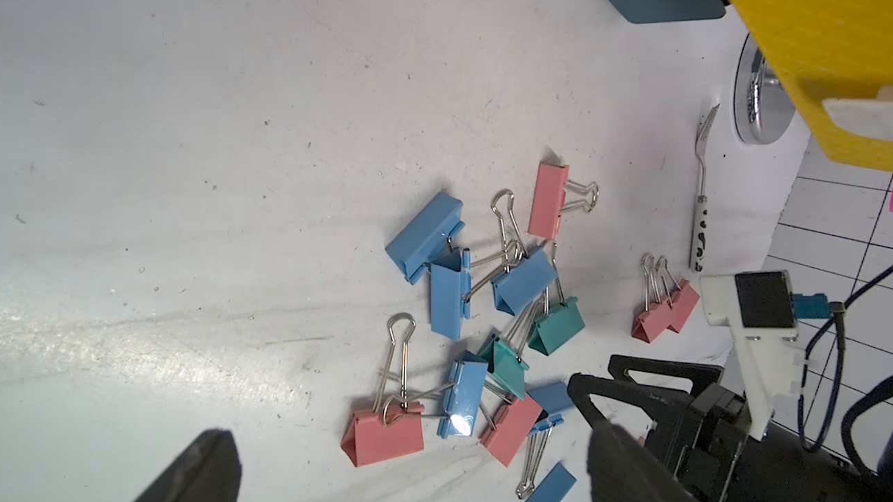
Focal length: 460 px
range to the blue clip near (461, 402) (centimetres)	32
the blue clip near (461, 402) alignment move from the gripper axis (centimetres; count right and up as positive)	4, -18
